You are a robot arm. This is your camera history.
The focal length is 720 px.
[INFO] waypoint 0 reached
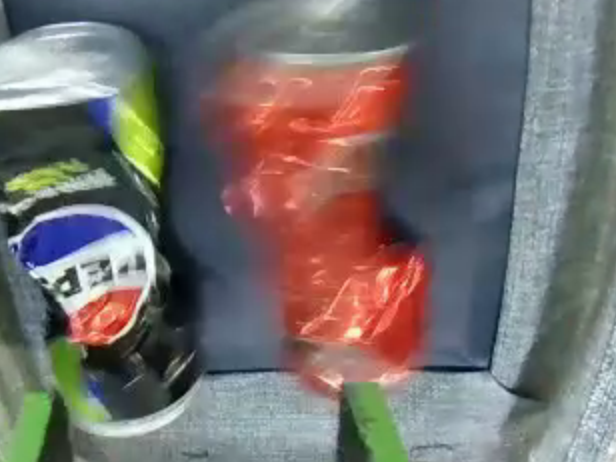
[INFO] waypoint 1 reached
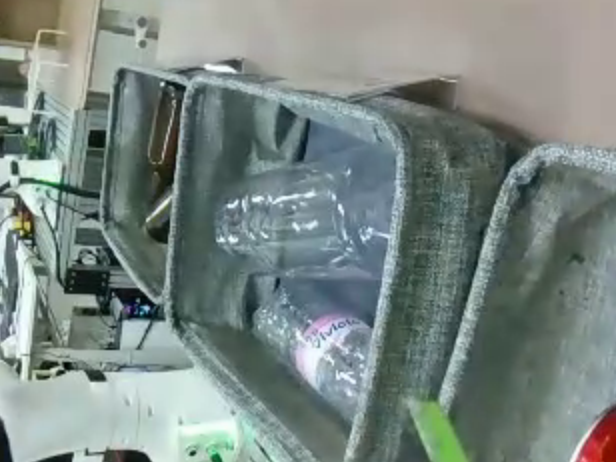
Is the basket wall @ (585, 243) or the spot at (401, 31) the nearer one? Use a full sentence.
For the basket wall @ (585, 243) versus the spot at (401, 31), closer to the camera is the basket wall @ (585, 243).

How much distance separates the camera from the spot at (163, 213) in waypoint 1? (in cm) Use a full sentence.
The spot at (163, 213) in waypoint 1 lies at roughly 79.0 cm from the camera.

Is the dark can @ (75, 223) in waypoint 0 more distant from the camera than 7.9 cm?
Yes

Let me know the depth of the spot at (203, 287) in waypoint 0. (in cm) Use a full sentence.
The range from the camera to the spot at (203, 287) in waypoint 0 is 26.2 cm.

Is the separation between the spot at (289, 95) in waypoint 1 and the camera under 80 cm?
Yes

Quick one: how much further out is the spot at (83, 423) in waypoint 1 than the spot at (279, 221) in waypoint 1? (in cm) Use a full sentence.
Along the optical axis, the spot at (83, 423) in waypoint 1 is offset behind the spot at (279, 221) in waypoint 1 by 30.7 cm.

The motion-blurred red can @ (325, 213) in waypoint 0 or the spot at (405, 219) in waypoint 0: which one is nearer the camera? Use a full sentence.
Between the motion-blurred red can @ (325, 213) in waypoint 0 and the spot at (405, 219) in waypoint 0, the one that comes first in depth is the motion-blurred red can @ (325, 213) in waypoint 0.

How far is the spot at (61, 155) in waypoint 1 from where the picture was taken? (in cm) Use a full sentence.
The spot at (61, 155) in waypoint 1 sits 231.9 cm from the camera.

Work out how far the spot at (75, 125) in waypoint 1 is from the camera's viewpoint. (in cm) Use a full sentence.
The range from the camera to the spot at (75, 125) in waypoint 1 is 228.1 cm.

